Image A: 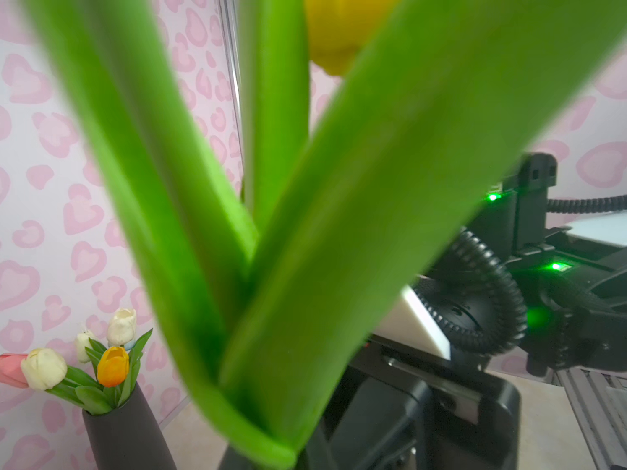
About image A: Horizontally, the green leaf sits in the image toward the left.
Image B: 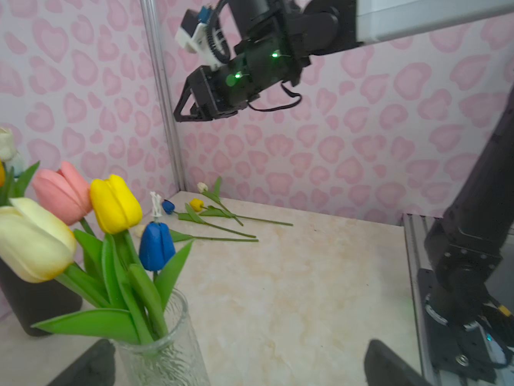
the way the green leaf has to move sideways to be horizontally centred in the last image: right.
